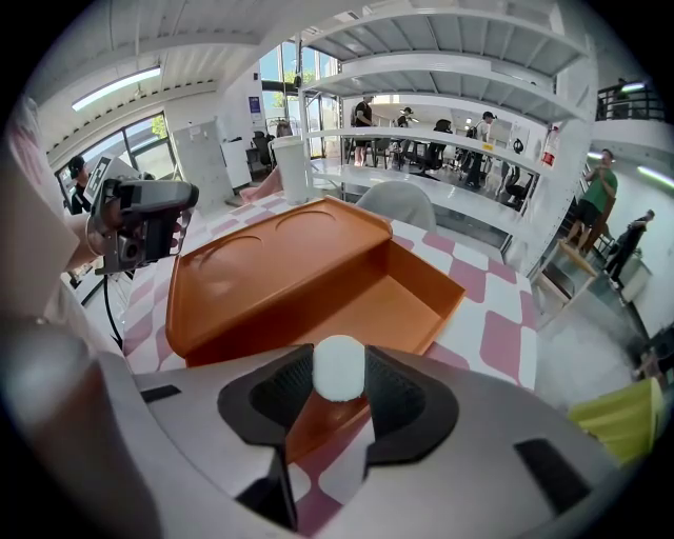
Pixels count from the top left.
Question: what is distance of the orange box located at 417,276 to the camera
Answer in cm. A rough figure will do.
Answer: Roughly 18 centimetres.

Question: Distance of the spot at 256,231 from the lens? Answer in cm. A rough figure will do.
Answer: Somewhere near 20 centimetres.

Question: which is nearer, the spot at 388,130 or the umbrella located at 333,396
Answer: I can't find the umbrella in this picture.

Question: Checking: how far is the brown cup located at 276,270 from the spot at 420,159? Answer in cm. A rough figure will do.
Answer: No brown cup in view, so I can't say.

